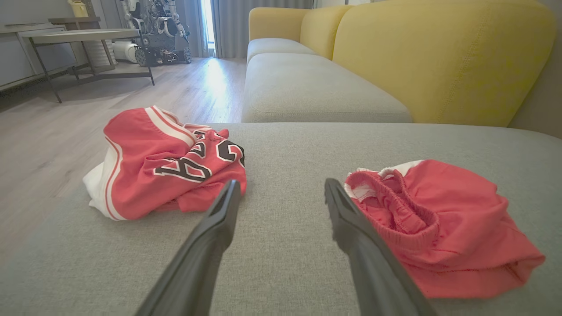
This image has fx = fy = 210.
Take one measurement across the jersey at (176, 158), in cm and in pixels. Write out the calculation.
True span ≈ 20.9 cm
Edge pixels: (91, 169), (243, 150)
Span in pixels = √((243 − 91)² + (169 − 150)²) = 153 px
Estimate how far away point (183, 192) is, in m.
0.230
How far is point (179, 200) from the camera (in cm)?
23.2
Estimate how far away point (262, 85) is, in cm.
79.3
